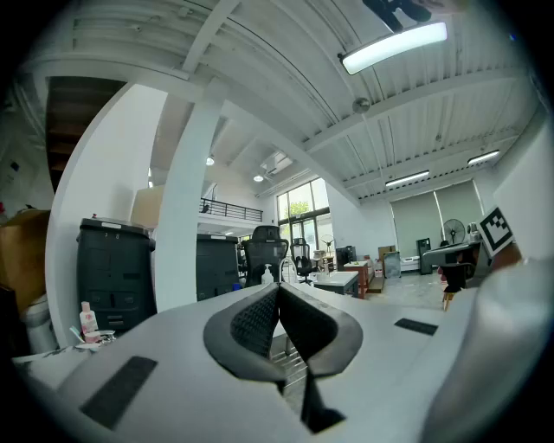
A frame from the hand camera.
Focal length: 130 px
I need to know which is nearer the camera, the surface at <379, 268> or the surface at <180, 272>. The surface at <180, 272>, I think.
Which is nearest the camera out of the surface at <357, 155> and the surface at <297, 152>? The surface at <297, 152> is in front.
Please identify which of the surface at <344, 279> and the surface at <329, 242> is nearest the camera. The surface at <344, 279>, I think.
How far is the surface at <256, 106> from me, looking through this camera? I'd say 129cm.
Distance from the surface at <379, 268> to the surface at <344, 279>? Somewhere around 329cm.
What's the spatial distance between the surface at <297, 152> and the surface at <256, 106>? Estimated: 92cm.
